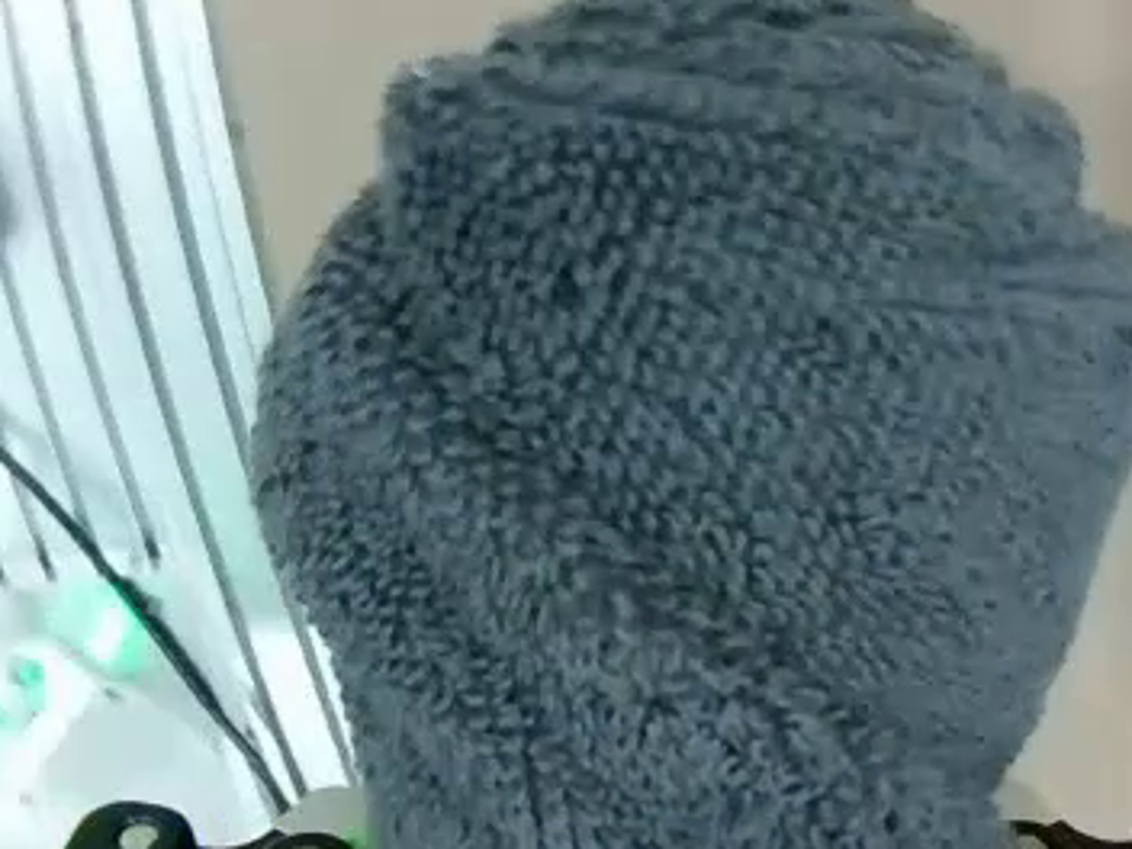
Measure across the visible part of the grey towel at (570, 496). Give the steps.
Physical size ≈ 7.0 cm
Edge pixels: (259, 395), (1062, 658)
Size in pixels = √((1062 − 259)² + (658 − 395)²) = 845 px
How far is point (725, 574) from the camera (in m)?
0.083
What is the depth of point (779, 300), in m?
0.081
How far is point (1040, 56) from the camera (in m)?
0.274
